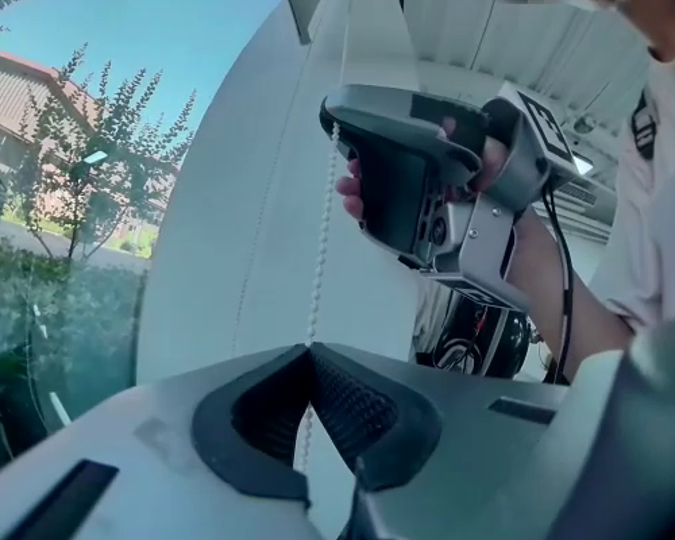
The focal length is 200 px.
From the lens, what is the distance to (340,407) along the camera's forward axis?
83 mm

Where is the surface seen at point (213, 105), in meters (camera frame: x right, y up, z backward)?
(-0.233, 0.322, -0.276)

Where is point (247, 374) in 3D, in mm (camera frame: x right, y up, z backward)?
(-32, -41, -69)

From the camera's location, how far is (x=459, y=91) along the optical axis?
3.628 feet

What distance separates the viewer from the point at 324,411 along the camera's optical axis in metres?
0.094

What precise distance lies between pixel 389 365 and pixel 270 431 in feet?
0.187

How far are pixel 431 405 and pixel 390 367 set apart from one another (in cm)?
2.5

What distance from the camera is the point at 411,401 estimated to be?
6.0 cm

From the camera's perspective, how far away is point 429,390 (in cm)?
6.3

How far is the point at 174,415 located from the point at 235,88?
50.3cm

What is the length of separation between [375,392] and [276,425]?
0.048 m

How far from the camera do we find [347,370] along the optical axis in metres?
0.079

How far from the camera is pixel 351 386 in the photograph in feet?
0.248

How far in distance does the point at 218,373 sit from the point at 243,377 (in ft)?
0.035

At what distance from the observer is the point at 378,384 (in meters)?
0.069

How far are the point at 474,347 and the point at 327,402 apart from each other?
0.591 m

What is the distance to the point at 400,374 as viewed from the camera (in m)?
0.075

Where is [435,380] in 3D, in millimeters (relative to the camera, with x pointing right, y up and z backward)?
(36, -40, -69)
